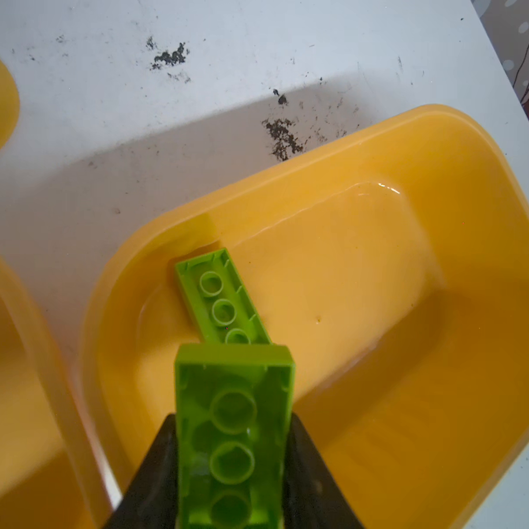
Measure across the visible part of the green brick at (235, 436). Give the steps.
Real span ≈ 2.9 cm
Edge pixels: (176, 436), (286, 436)
Apparent span = 286 − 176 = 110 px
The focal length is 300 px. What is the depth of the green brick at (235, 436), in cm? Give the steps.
Distance = focal length × real span / apparent span = 300 × 2.9 / 110 = 7.9 cm
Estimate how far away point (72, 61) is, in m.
0.174
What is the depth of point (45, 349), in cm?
9.1
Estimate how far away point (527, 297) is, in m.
0.183
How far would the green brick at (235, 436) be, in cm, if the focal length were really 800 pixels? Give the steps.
Distance = focal length × real span / apparent span = 800 × 2.9 / 110 = 21.1 cm
